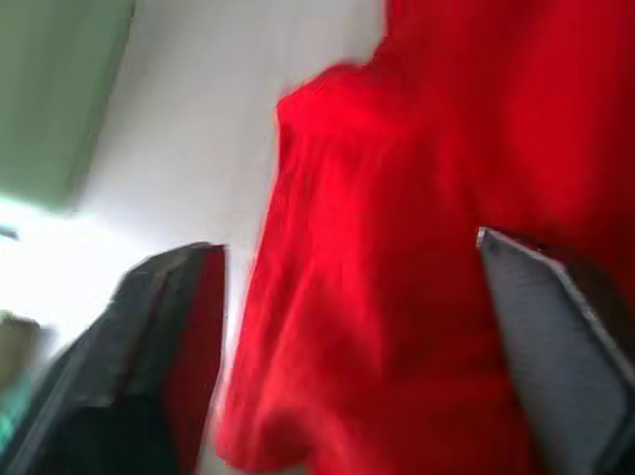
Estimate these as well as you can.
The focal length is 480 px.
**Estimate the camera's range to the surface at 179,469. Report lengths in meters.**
Depth: 0.065 meters.

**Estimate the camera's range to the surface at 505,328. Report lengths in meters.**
Depth: 0.087 meters.

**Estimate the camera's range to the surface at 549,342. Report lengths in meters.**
Depth: 0.074 meters.

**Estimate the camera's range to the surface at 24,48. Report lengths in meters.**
Depth: 0.383 meters.

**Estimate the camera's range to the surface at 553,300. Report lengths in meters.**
Depth: 0.073 meters.

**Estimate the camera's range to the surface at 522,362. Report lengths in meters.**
Depth: 0.081 meters.

